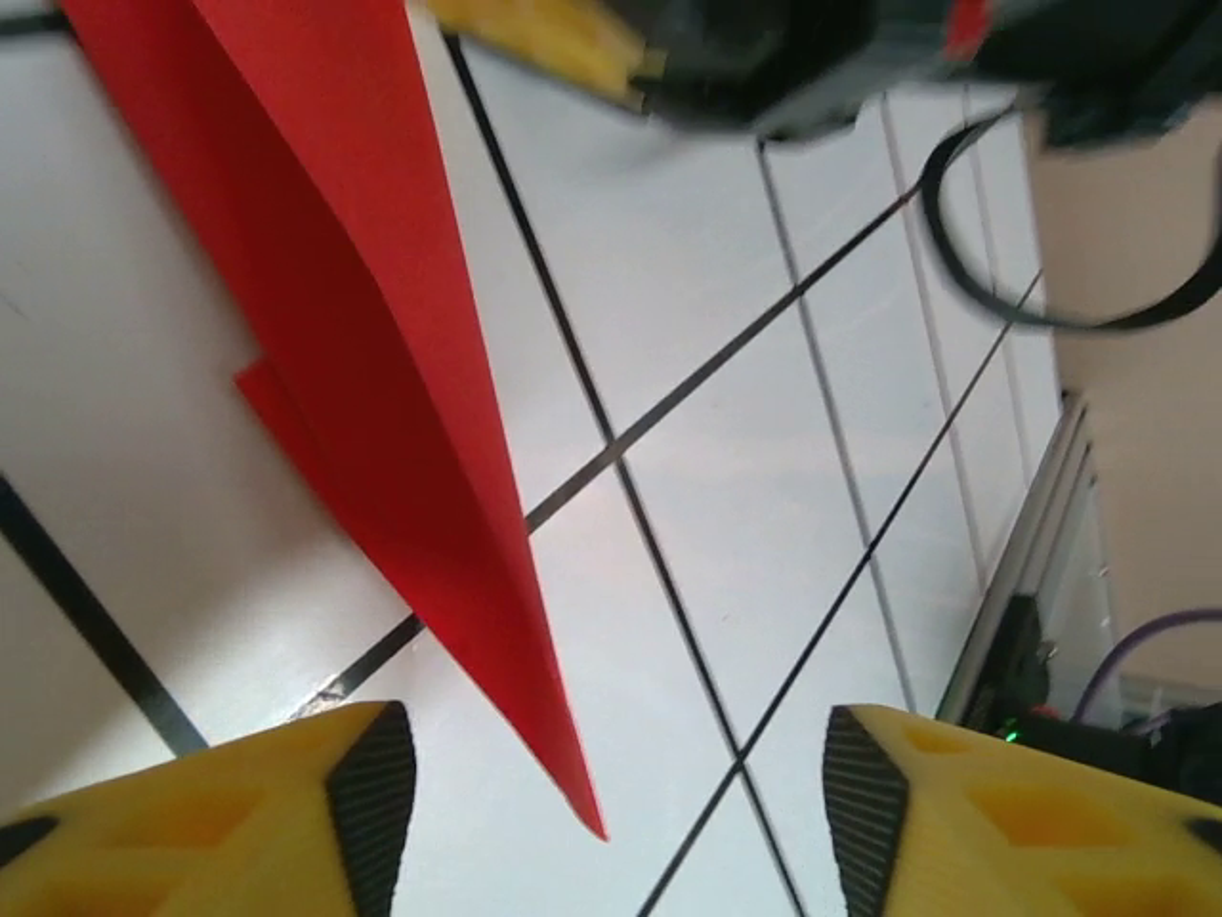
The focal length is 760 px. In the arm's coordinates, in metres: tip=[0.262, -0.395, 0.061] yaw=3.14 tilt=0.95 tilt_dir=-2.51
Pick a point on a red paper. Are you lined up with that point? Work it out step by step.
Red paper: pixel (281, 119)
Where the gripper would land if it went straight down: (382, 670)
Error right in the picture: about -0.022 m
Error up in the picture: about 0.087 m
Picture right, in the arm's axes = (cos(yaw), sin(yaw)) = (cos(3.14), sin(3.14)) = (-1.000, 0.002)
Picture up, in the arm's axes = (-sin(yaw), cos(yaw)) = (-0.002, -1.000)
Move = error right * picture right + error up * picture up = -0.022 * (-1.000, 0.002) + 0.087 * (-0.002, -1.000) = (0.022, -0.087) m
Target = tip + move = (0.262, -0.395) + (0.022, -0.087) = (0.284, -0.482) m
Distance to move = sqrt(0.022^2 + (-0.087)^2) = 0.090 m
Lined up (within 0.02 m)? 0.090 >= 0.02, so no
